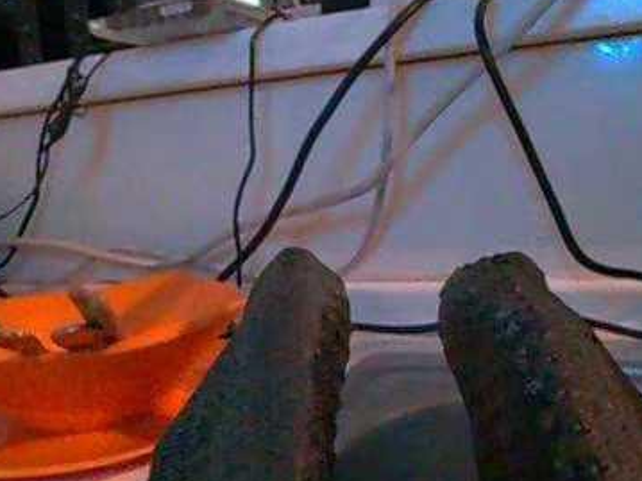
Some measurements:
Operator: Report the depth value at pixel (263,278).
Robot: approximately 101 mm
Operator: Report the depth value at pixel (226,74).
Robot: approximately 550 mm
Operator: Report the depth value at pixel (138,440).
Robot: approximately 365 mm
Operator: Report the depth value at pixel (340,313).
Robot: approximately 96 mm
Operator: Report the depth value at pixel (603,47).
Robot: approximately 445 mm
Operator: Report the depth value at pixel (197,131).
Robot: approximately 576 mm
